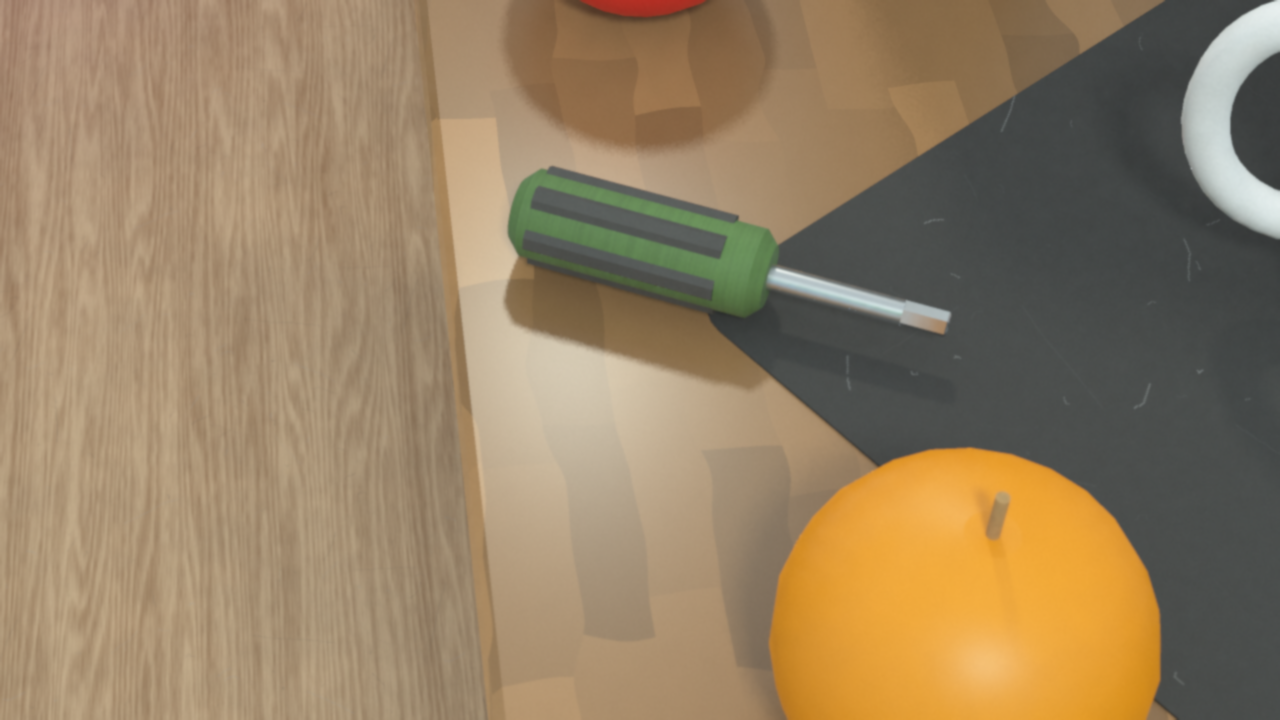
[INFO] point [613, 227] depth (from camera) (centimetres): 47.0
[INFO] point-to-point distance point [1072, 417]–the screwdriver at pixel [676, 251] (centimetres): 9.2
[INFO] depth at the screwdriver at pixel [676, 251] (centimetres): 46.8
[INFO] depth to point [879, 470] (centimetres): 38.8
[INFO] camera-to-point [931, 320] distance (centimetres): 46.5
